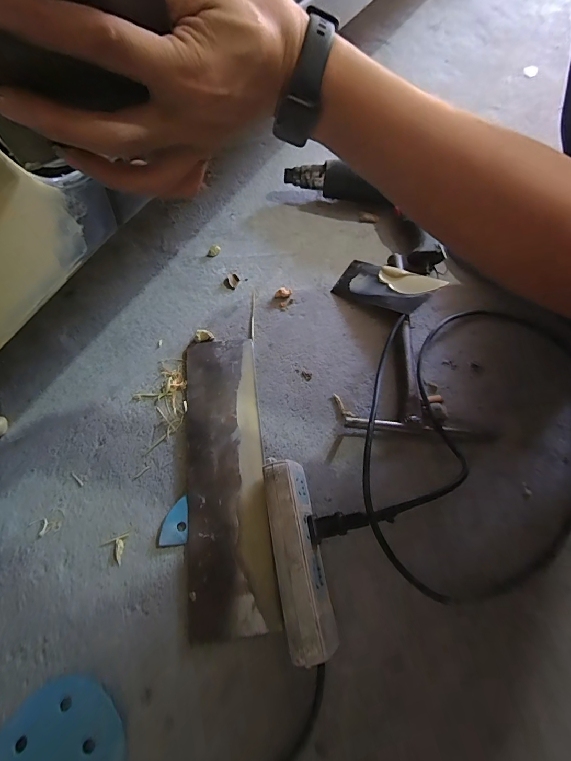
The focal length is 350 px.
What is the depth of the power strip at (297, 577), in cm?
34.6
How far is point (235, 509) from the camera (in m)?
0.40
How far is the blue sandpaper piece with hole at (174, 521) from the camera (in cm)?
38.7
